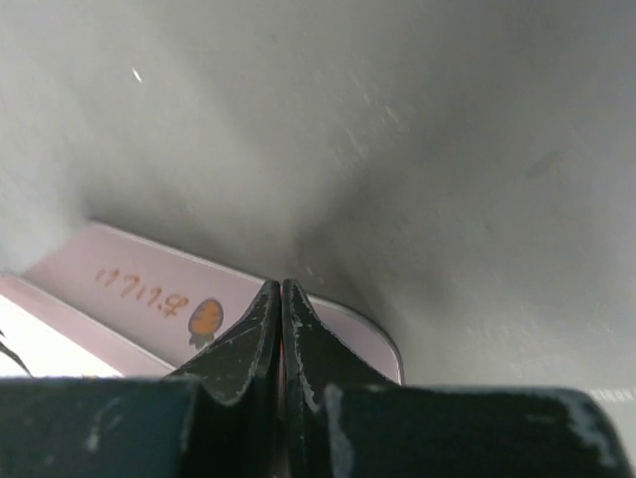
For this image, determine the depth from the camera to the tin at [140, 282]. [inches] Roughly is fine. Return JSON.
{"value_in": 7}
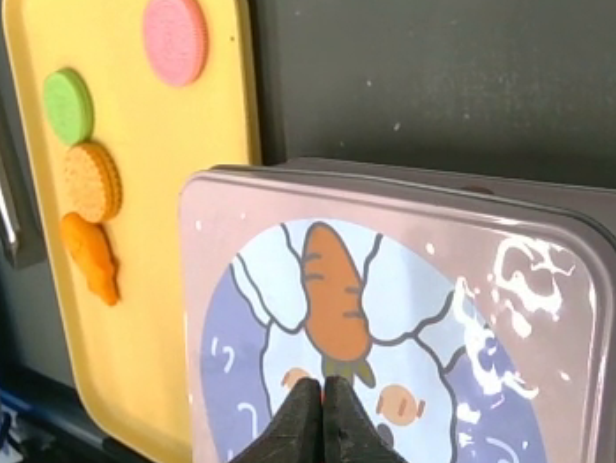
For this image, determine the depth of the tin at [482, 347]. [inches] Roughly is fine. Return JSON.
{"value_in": 8}
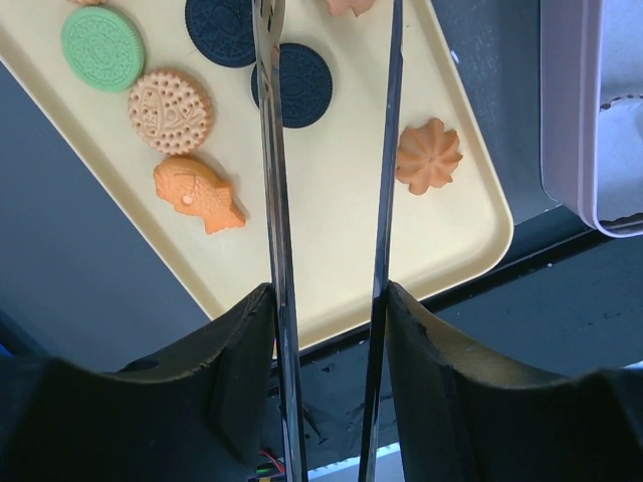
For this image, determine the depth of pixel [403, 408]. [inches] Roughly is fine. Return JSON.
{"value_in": 4}
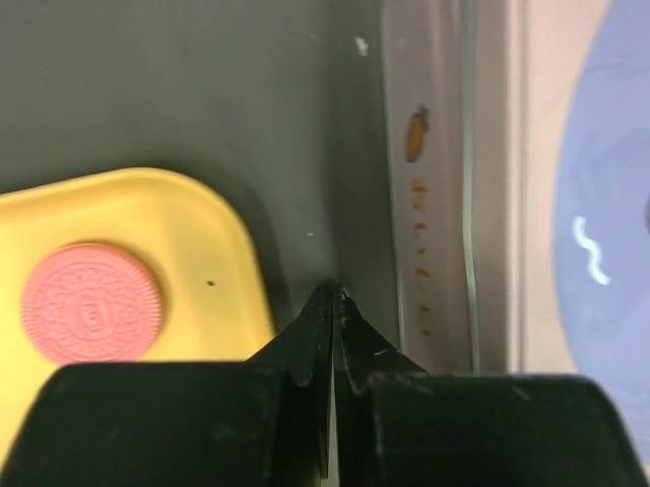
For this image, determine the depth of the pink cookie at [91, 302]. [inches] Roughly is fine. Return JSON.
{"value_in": 5}
